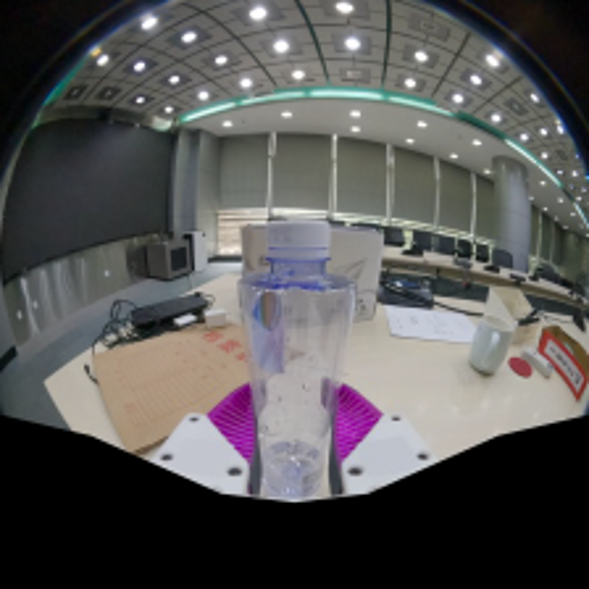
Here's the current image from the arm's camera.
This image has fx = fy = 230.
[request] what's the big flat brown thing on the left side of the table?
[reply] a brown paper folder or envelope
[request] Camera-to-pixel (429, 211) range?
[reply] 15.7 feet
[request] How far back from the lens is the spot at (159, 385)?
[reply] 0.9 feet
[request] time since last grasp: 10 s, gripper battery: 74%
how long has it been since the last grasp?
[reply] it's been 10 seconds since the last grasp.
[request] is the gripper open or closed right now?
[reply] it looks open, with its two sides spread apart around the bottle.
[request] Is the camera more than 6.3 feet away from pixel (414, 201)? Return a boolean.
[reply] true
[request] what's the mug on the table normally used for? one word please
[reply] drinking
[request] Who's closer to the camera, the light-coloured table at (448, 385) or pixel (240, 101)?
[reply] the light-coloured table at (448, 385)
